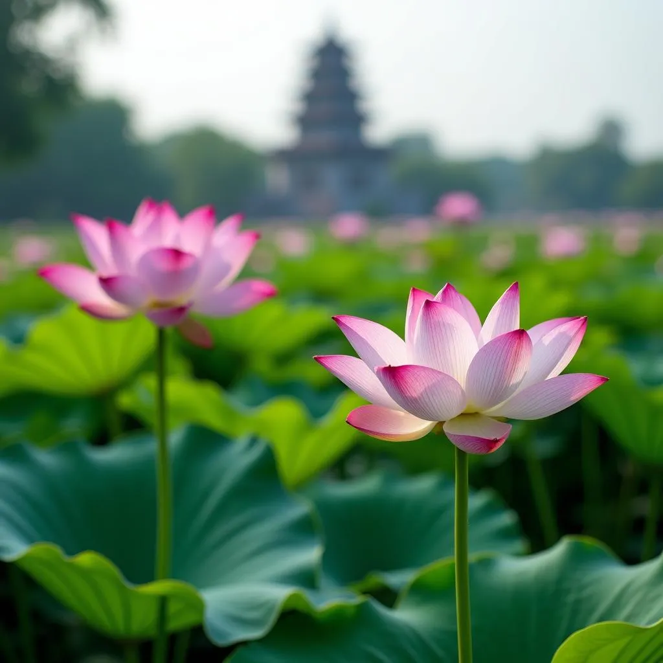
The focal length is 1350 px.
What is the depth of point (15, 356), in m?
1.651
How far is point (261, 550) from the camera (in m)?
1.345
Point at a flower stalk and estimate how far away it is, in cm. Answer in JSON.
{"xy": [541, 494], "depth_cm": 175.0}
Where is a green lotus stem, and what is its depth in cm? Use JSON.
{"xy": [591, 476], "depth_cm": 192.7}
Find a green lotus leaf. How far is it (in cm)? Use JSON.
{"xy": [264, 420], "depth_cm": 148.9}
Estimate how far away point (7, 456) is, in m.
1.379
